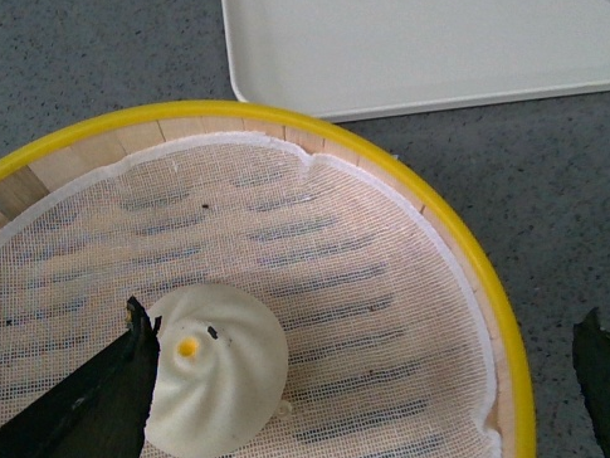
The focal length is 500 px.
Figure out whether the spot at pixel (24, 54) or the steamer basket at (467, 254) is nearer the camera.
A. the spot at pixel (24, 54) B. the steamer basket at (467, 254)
B. the steamer basket at (467, 254)
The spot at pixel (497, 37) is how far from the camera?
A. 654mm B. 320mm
B. 320mm
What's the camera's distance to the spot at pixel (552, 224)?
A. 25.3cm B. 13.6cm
A. 25.3cm
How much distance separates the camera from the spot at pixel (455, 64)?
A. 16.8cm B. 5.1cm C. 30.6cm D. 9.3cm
C. 30.6cm
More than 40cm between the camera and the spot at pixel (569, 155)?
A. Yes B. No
B. No
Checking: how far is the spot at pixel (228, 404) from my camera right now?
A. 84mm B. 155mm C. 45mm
B. 155mm
